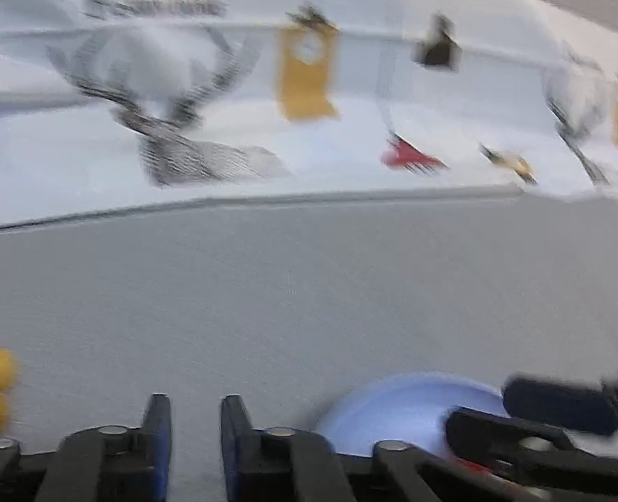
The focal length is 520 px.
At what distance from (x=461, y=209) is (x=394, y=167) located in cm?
8.0

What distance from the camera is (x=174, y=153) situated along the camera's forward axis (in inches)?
16.92

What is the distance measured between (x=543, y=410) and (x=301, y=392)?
147 mm

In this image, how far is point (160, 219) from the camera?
36.6cm

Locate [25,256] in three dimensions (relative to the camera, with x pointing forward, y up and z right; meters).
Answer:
(0.304, -0.002, -0.185)

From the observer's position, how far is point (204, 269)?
0.342 meters

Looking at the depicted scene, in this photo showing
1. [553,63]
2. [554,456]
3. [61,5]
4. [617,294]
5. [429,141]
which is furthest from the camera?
[553,63]

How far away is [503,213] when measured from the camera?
0.512 m

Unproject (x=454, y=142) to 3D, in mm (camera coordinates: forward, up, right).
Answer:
(600, 129, 179)

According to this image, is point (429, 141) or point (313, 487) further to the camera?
point (429, 141)

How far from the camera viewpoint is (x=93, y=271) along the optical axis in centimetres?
31.2

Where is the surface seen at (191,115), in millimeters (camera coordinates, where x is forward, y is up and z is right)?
(471, 130, -108)

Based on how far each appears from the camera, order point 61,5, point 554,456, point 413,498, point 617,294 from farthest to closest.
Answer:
point 617,294, point 61,5, point 554,456, point 413,498

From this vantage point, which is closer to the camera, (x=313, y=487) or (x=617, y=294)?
(x=313, y=487)

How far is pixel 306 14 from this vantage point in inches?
18.98

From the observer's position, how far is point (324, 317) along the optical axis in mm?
343

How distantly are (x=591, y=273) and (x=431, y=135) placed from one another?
0.785 ft

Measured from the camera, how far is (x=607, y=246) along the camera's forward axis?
21.63 inches

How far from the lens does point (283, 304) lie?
13.39 inches

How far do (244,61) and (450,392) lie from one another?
35.4cm

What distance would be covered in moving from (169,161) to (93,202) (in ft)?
0.273

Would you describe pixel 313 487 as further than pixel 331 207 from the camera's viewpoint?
No
